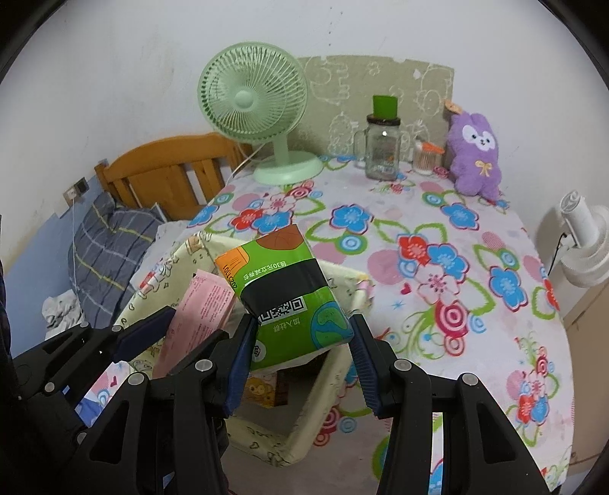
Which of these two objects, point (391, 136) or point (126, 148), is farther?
point (126, 148)

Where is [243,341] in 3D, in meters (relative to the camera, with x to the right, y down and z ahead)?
(-0.025, 0.035, 0.094)

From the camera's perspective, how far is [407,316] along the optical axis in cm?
25.4

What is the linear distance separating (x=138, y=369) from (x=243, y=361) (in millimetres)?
134

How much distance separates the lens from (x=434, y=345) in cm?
22.1

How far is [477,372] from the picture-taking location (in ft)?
0.61

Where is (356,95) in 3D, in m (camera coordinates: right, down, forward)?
(0.135, -0.414, 0.468)

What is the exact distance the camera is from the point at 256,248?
124 mm

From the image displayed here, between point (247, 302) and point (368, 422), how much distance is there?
6.91 inches

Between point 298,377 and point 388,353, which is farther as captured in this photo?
point 298,377

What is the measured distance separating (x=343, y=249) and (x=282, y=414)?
0.24m

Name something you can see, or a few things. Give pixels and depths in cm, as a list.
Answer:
- floral tablecloth [438, 236]: 33.9 cm
- pink pack [198, 308]: 14.4 cm
- purple plush toy [476, 152]: 36.8 cm

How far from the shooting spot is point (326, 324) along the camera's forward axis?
10.3cm

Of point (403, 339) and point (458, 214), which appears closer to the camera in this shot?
point (403, 339)

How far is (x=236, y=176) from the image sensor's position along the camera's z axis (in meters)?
0.58

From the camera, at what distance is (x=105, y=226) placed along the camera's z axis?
31.39 inches

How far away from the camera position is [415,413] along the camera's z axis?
5.2 cm

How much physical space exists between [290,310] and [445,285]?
260 millimetres
